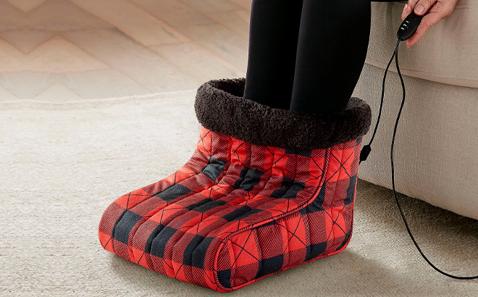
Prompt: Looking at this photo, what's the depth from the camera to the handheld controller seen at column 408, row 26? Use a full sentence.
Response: Looking through the camera, the handheld controller seen at column 408, row 26 is about 1.310 meters away.

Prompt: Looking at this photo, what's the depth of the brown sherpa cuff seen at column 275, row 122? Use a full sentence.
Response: Looking through the camera, the brown sherpa cuff seen at column 275, row 122 is about 1.322 meters away.

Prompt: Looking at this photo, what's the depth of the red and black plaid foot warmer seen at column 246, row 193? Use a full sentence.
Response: Looking through the camera, the red and black plaid foot warmer seen at column 246, row 193 is about 1.381 meters away.

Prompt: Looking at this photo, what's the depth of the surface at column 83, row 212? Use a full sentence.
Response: Looking through the camera, the surface at column 83, row 212 is about 1.489 meters away.

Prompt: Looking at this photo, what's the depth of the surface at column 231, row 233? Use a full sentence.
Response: Looking through the camera, the surface at column 231, row 233 is about 1.231 meters away.

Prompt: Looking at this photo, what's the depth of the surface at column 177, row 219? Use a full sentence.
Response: Looking through the camera, the surface at column 177, row 219 is about 1.291 meters away.

